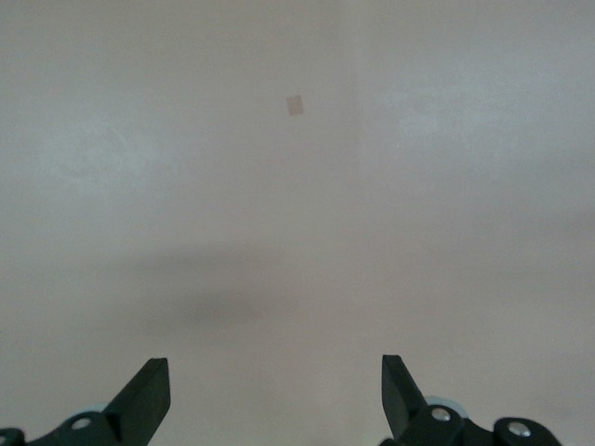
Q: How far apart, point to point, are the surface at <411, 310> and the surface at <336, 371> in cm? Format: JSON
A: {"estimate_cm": 16.9}
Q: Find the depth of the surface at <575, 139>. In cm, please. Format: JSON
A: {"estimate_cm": 55.8}
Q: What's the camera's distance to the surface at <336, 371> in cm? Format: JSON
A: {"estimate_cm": 63.2}
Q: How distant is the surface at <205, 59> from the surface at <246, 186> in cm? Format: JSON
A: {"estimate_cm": 21.2}
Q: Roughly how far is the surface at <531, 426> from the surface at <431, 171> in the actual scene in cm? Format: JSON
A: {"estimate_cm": 52.5}
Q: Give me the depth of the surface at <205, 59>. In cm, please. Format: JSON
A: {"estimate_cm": 57.2}
